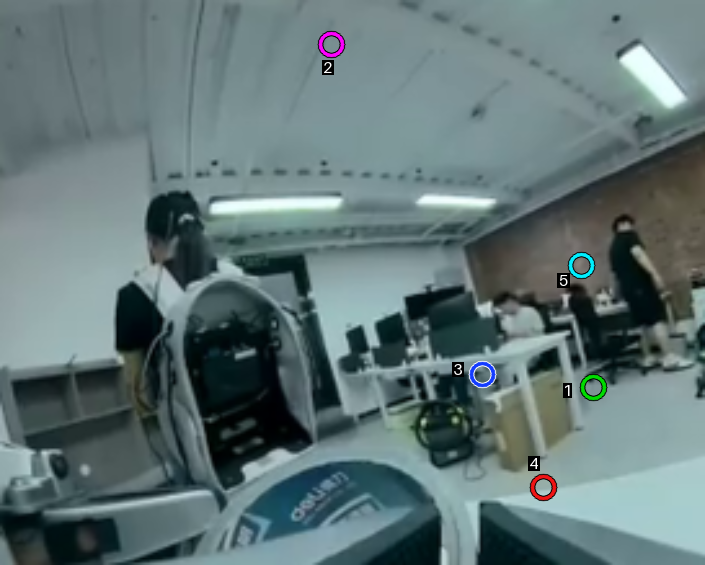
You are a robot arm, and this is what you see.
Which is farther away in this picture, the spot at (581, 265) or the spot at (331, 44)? spot at (581, 265)
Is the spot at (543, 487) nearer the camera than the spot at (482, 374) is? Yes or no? Yes.
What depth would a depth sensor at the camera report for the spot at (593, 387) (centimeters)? 269
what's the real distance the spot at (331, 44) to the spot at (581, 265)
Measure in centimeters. 401
